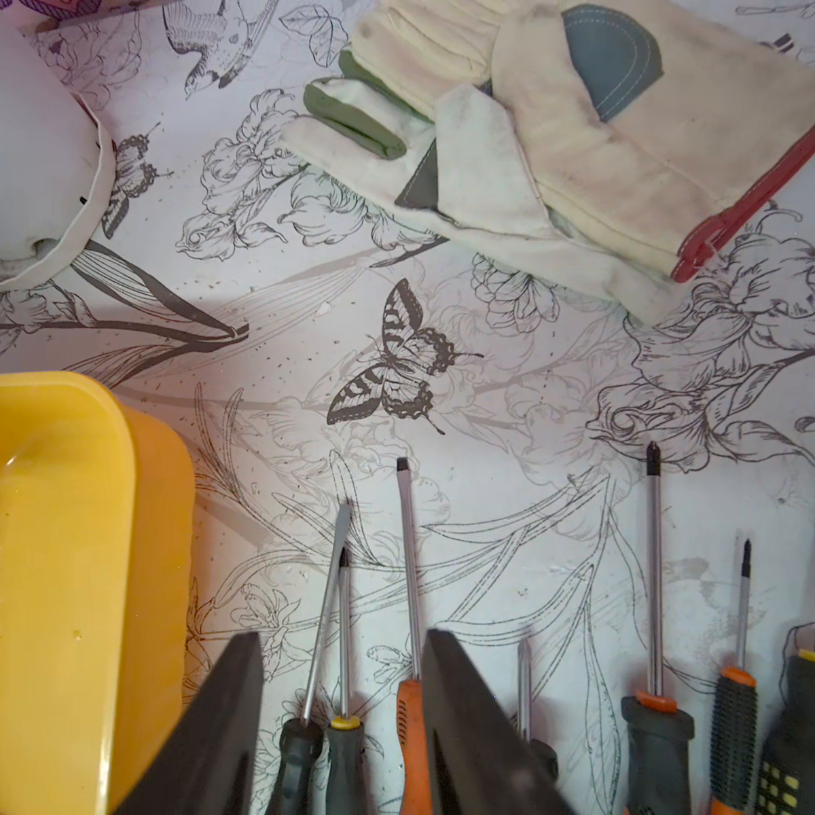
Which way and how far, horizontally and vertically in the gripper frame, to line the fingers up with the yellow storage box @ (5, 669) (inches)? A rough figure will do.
The sideways and vertical offset from the gripper's axis to the yellow storage box @ (5, 669) is 8 inches left and 7 inches down.
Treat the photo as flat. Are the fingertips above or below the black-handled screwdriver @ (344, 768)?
The fingertips appear above the black-handled screwdriver @ (344, 768) in the photo.
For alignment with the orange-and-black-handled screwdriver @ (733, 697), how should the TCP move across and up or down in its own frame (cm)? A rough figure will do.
The gripper should go 16 centimeters right and 10 centimeters down.
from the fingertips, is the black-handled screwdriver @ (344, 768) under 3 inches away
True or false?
False
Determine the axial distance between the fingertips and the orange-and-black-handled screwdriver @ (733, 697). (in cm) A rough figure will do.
5 centimeters forward.
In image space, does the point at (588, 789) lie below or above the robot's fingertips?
In the image, the point at (588, 789) is below the robot's fingertips.
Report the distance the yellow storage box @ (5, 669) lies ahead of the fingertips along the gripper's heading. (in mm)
Still 113 millimeters.
